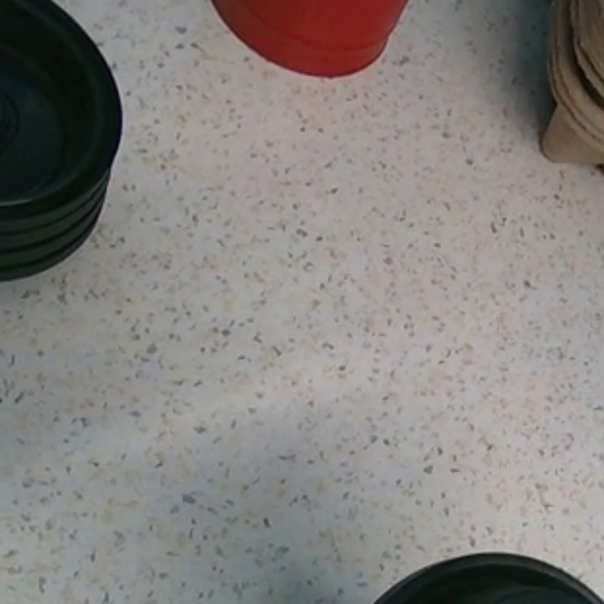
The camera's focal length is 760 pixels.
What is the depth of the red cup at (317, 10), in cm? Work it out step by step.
Real size ≈ 8.1 cm
Opposite edges: (218, 10), (401, 10)
Apparent size = 401 - 218 = 183 px
Depth = focal length * real size / apparent size = 760 * 8.1 / 183 = 33.6 cm
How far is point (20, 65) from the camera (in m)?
0.249
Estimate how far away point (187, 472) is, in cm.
27.3
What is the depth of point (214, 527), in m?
0.272
